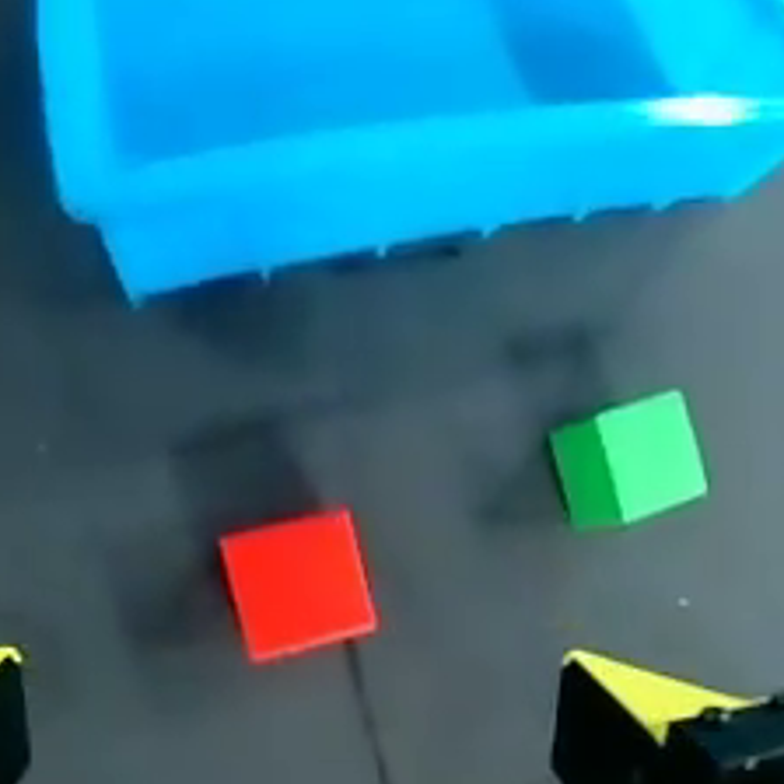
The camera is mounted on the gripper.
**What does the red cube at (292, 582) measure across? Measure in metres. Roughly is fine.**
approx. 0.03 metres

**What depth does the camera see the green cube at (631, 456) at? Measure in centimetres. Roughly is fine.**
approx. 17 centimetres

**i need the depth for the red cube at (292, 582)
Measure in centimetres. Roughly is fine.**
approx. 16 centimetres

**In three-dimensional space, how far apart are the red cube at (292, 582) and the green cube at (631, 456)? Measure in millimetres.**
approx. 92 millimetres

